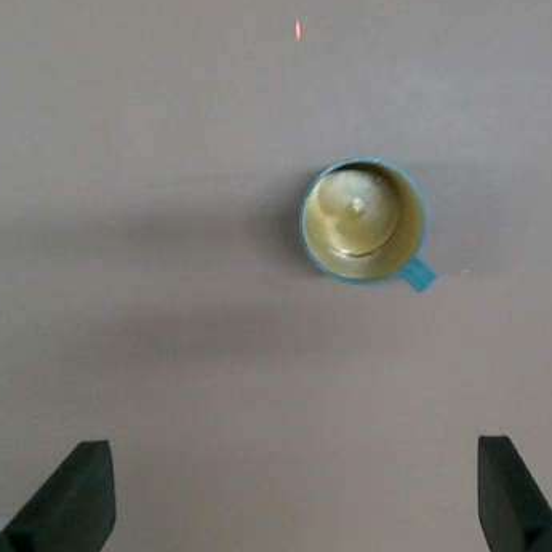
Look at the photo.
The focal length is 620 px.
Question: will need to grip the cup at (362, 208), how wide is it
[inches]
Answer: 3.7 in

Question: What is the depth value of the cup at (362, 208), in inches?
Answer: 19.3 in

